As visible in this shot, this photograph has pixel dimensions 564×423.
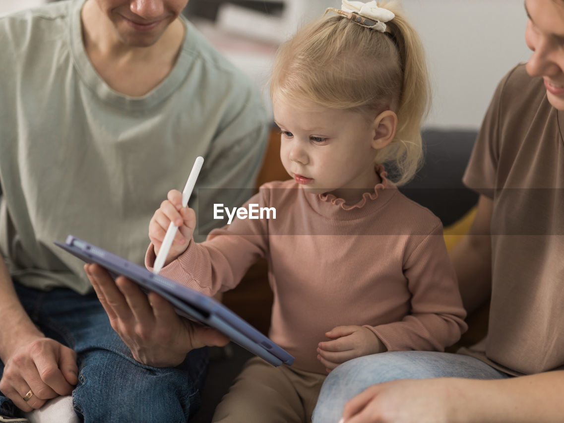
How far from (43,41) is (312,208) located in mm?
641

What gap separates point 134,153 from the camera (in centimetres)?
118

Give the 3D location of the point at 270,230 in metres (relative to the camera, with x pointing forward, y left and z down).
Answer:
(1.07, 0.02, 0.03)

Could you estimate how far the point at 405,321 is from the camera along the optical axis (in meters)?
1.01

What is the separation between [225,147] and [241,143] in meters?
0.04

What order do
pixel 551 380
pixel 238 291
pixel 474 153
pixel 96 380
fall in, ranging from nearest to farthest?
pixel 551 380 → pixel 96 380 → pixel 474 153 → pixel 238 291

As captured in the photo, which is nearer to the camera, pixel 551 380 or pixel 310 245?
pixel 551 380

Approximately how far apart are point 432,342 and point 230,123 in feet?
1.98

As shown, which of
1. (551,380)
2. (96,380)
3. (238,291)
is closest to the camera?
(551,380)

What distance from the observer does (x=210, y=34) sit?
2.69 m

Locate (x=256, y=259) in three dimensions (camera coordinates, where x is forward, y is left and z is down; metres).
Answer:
(1.10, 0.05, 0.09)

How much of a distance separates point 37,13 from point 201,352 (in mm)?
761

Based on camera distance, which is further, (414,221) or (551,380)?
(414,221)

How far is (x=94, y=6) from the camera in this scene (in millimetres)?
1184

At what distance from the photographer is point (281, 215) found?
1073mm

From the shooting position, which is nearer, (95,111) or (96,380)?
(96,380)

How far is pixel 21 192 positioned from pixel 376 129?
2.38ft

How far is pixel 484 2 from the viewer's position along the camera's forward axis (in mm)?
2254

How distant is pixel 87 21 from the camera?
119cm

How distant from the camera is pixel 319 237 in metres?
1.03

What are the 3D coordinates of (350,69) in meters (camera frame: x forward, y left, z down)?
(0.93, -0.11, -0.22)

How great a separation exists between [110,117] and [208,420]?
615 millimetres

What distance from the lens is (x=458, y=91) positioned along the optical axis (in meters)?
2.38
